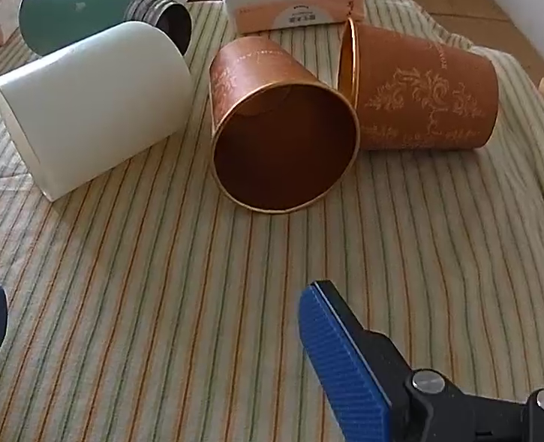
A string stretched from pixel (x=55, y=203) to pixel (x=300, y=121) would measure 5.7 in.
A string stretched from the striped cloth at (x=224, y=317) to the white cup at (x=97, y=107) would measure 4.6 in.
A string stretched from pixel (x=18, y=328) to pixel (x=449, y=110) would measure 9.4 in.
A string stretched from pixel (x=289, y=27) to pixel (x=246, y=421) would measure 11.7 in.
From the look of it, the striped cloth at (x=224, y=317) is 8.0 in from the camera.
